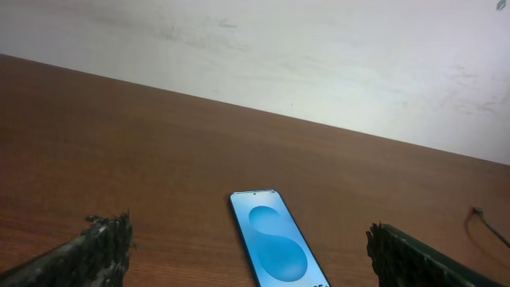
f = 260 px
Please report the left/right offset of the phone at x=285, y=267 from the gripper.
Roughly 3 centimeters right for the phone at x=285, y=267.
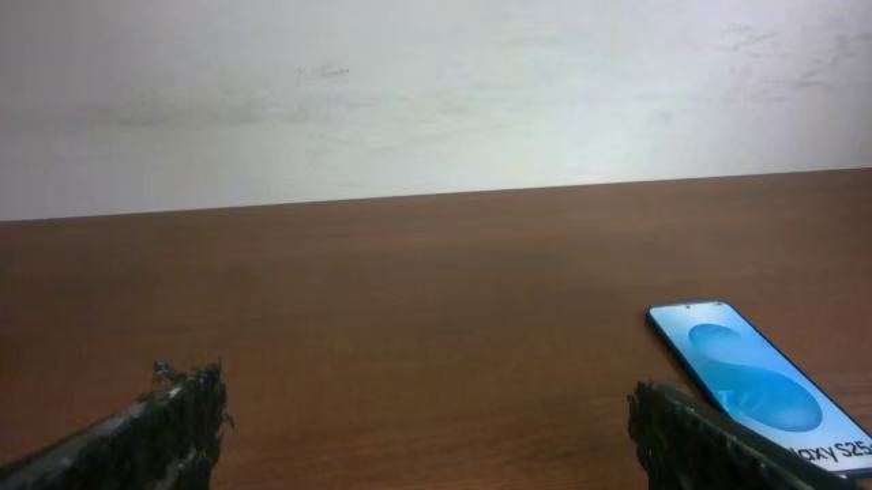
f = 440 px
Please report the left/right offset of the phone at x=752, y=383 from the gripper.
Roughly 22 centimeters right for the phone at x=752, y=383.
